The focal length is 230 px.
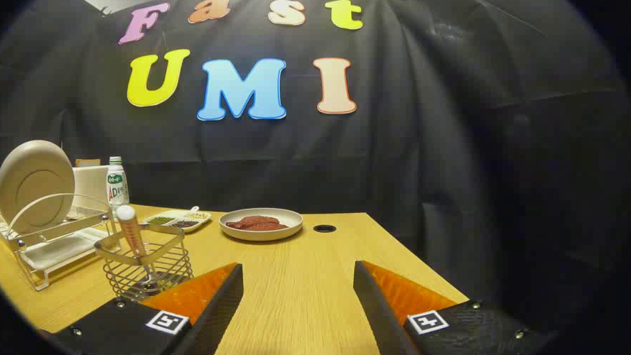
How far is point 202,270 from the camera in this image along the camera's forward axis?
0.30 meters

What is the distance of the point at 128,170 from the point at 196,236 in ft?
1.99

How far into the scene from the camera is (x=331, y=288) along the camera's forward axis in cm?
27.5

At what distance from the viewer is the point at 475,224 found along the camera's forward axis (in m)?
0.64

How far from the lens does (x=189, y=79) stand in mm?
770

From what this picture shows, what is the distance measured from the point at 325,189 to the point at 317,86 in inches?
18.88

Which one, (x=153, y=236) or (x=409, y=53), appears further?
(x=409, y=53)

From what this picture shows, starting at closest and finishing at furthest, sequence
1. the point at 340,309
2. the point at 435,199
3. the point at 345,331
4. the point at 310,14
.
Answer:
1. the point at 345,331
2. the point at 340,309
3. the point at 435,199
4. the point at 310,14

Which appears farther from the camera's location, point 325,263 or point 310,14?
point 310,14

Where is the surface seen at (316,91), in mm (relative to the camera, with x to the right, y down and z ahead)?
(7, -397, 877)

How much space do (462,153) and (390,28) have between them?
778 millimetres

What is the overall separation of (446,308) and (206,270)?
0.34m

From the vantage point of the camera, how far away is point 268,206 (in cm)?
85.4

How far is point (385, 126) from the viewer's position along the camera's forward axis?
900mm

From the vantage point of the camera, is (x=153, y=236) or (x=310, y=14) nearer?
(x=153, y=236)

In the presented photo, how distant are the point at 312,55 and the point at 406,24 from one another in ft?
1.79

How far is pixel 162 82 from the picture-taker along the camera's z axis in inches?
29.24

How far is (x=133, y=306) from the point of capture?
6.0 centimetres

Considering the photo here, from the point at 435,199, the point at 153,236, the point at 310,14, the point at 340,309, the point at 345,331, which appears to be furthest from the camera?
the point at 310,14

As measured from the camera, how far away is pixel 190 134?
786 millimetres

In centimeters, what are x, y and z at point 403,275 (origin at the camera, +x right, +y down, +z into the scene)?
(13.1, 16.5, 29.9)

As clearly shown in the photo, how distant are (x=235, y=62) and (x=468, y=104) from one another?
914mm

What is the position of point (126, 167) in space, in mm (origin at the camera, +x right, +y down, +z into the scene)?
(-771, -46, 724)
